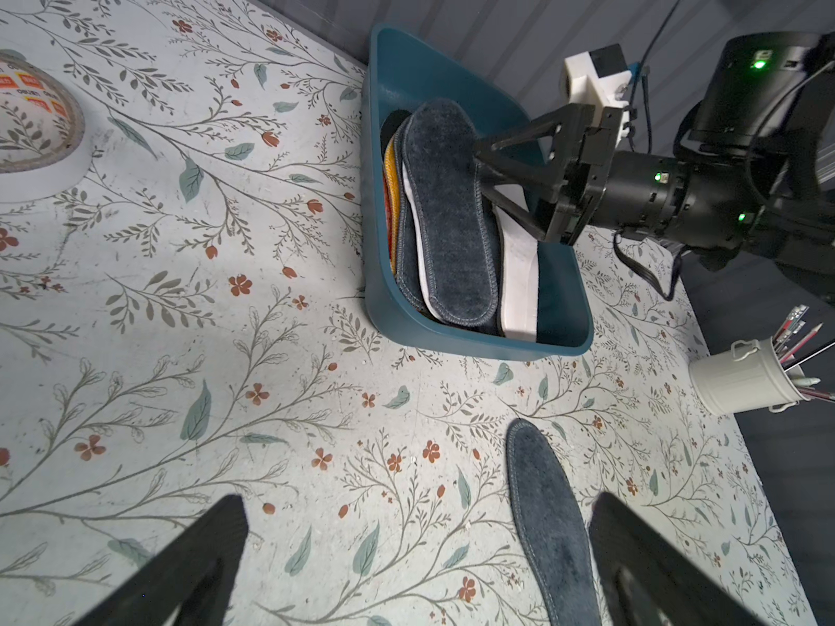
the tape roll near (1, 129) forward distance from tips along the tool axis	187 mm
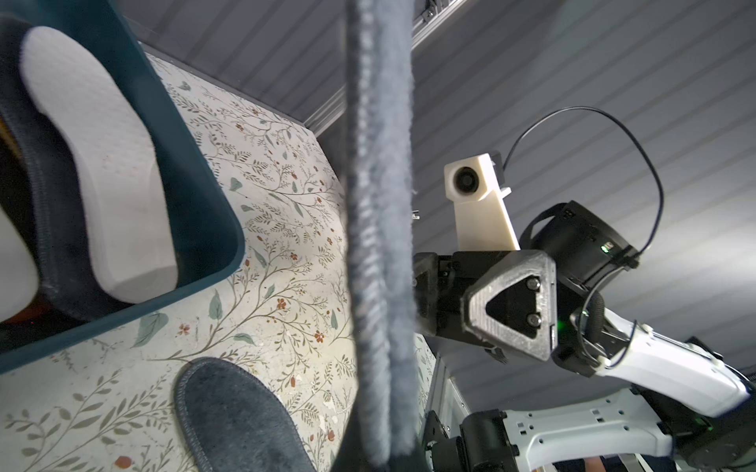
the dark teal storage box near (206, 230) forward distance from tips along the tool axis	173 mm
